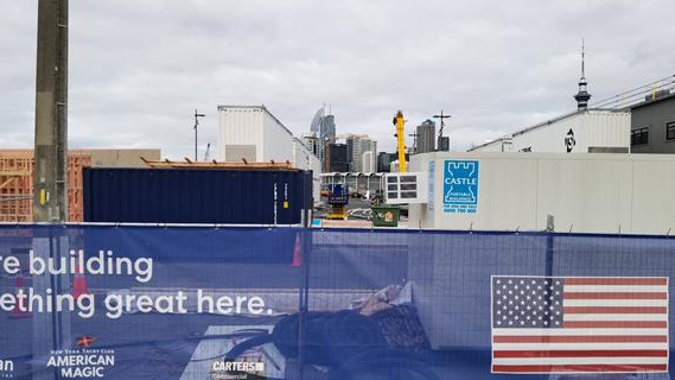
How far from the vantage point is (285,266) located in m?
4.39

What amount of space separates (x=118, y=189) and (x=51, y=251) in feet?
32.7

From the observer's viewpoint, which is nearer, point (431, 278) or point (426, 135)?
point (431, 278)

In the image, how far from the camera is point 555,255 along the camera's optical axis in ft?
14.3

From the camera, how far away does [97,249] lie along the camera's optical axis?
14.5 feet

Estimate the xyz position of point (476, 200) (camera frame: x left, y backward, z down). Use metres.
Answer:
(-2.04, -6.58, 0.15)

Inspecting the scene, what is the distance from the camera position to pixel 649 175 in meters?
6.64

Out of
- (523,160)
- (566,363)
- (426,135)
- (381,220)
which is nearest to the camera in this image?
(566,363)

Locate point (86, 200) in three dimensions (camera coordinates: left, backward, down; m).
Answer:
(7.49, -13.70, 0.30)

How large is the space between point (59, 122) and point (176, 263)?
7.35ft

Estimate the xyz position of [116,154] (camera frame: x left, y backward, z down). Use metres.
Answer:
(11.44, -23.78, -1.83)

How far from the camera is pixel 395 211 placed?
14713mm

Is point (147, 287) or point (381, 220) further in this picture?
point (381, 220)

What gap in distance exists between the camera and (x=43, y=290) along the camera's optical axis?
14.7 ft

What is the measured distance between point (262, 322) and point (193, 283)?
76cm

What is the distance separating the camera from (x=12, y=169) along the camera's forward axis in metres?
18.2

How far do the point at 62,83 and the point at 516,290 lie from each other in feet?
17.5

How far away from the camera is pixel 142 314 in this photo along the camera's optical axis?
447 centimetres

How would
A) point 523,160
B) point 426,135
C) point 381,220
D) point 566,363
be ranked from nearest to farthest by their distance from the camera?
point 566,363 < point 523,160 < point 381,220 < point 426,135

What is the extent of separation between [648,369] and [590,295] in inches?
37.1

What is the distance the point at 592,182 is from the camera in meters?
6.66

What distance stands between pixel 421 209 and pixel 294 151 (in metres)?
25.2
